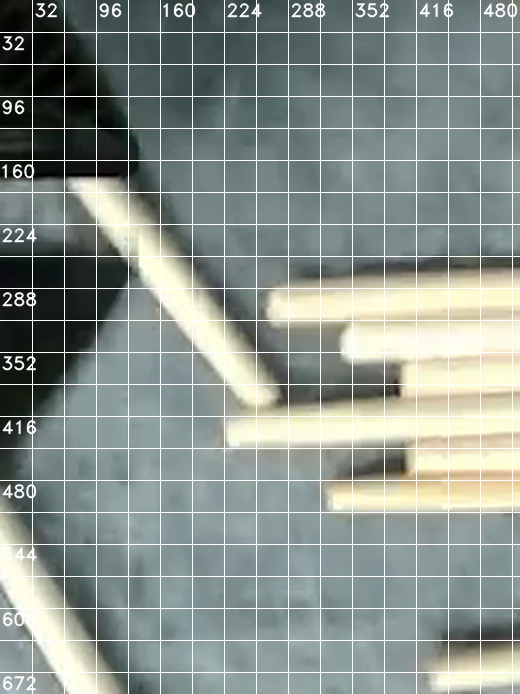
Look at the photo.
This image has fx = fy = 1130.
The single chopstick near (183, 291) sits 15.2 centimeters from the camera.
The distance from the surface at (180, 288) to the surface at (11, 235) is 2.5 centimeters.
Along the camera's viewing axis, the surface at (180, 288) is 15.2 centimeters out.
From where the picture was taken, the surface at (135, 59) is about 15.3 centimeters away.
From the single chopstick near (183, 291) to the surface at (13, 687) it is 5.8 centimeters.
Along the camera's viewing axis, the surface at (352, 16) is 15.2 centimeters out.
